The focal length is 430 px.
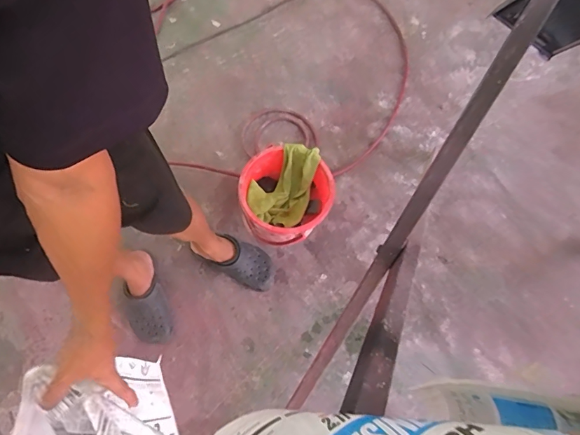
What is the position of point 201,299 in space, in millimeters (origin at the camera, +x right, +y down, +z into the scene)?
(-262, 239, 1240)

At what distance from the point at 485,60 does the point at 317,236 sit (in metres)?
0.959

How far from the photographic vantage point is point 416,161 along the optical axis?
1.418m

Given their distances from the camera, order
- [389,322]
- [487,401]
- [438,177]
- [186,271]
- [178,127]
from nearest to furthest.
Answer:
[487,401] < [389,322] < [438,177] < [186,271] < [178,127]

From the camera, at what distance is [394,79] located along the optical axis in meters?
1.498

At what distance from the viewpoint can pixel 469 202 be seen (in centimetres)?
139.3

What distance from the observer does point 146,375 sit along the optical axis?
0.820 metres

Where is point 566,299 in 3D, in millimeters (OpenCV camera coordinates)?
(788, 233, 1282)

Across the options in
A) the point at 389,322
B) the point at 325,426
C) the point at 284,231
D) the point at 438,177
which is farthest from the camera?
the point at 284,231

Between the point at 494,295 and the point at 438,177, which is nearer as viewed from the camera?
the point at 438,177

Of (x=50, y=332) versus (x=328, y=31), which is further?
(x=328, y=31)

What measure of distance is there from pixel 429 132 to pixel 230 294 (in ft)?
2.795

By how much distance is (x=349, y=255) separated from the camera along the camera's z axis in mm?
1301

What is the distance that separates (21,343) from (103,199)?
1036mm

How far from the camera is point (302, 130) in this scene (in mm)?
1443

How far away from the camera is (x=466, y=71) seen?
155.3 cm

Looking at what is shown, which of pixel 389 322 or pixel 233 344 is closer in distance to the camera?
pixel 389 322

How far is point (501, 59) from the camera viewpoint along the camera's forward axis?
56.0 centimetres

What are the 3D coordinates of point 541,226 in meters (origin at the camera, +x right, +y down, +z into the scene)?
(0.764, 0.025, 1.355)

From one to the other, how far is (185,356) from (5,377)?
1.615 ft

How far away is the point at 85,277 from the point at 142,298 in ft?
2.448

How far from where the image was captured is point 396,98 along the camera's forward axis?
1.491 meters

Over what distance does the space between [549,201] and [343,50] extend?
33.69 inches
